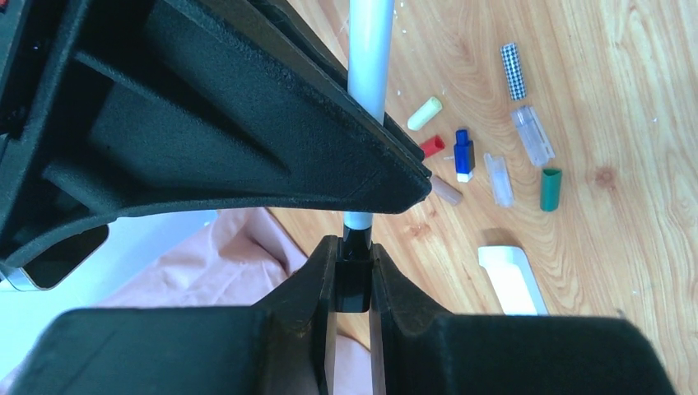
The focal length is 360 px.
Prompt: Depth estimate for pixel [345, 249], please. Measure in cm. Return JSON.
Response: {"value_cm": 11.9}

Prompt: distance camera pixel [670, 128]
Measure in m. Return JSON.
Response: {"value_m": 0.200}

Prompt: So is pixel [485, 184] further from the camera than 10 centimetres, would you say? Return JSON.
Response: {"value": true}

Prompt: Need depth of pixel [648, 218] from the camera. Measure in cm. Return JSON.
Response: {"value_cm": 22.9}

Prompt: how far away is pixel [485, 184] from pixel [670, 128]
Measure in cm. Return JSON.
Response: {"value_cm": 11.9}

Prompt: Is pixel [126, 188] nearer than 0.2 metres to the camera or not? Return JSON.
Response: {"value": true}

